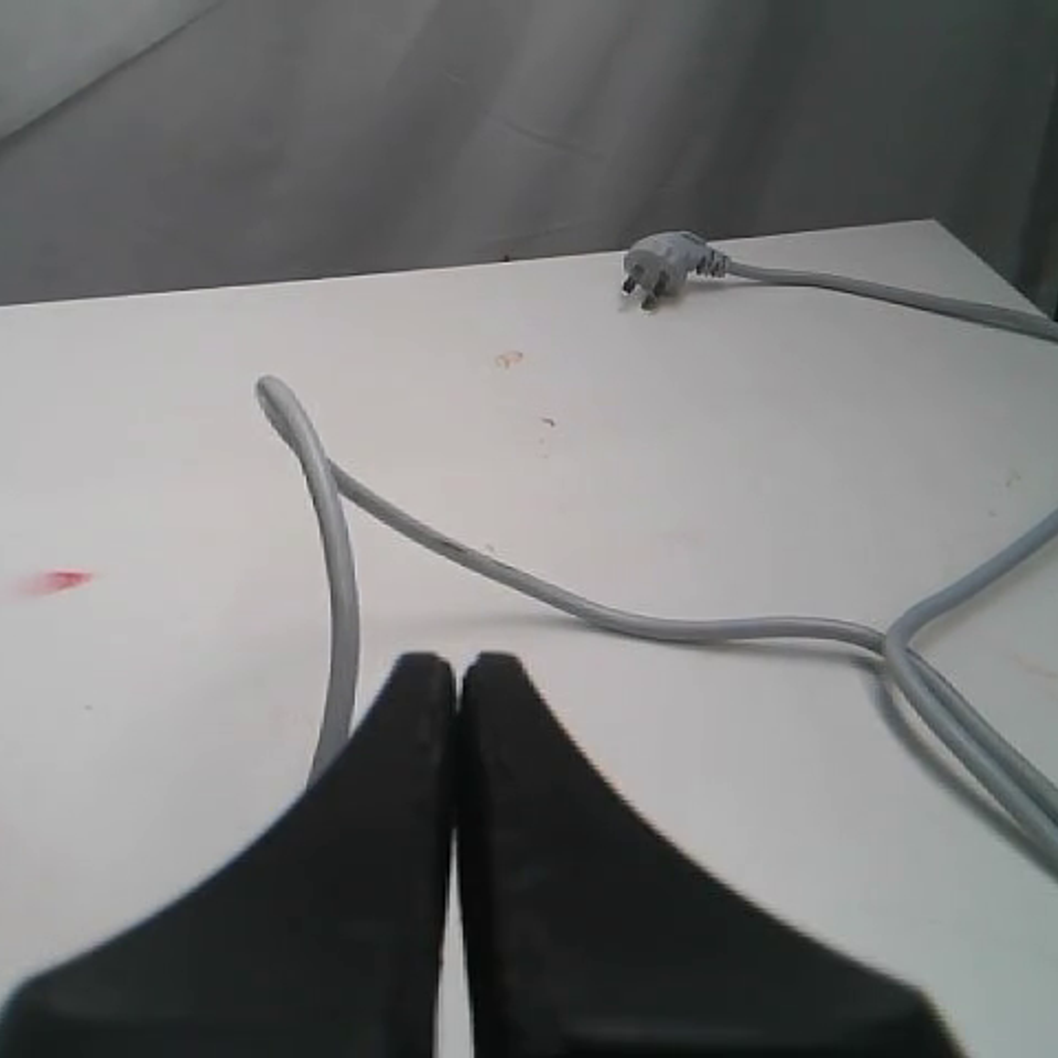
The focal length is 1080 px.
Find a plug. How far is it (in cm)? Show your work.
Location: (666, 265)
Edge pixels: (621, 284), (710, 245)
Span in the image = sqrt((710 - 621)**2 + (284 - 245)**2) = 97 px
Real span ~ 5.4 cm
Depth = focal length * real span / span in the image = 1080 * 5.4 / 97 = 60.1 cm
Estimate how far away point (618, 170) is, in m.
0.956
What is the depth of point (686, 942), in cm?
6.3
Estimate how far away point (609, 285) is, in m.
0.644
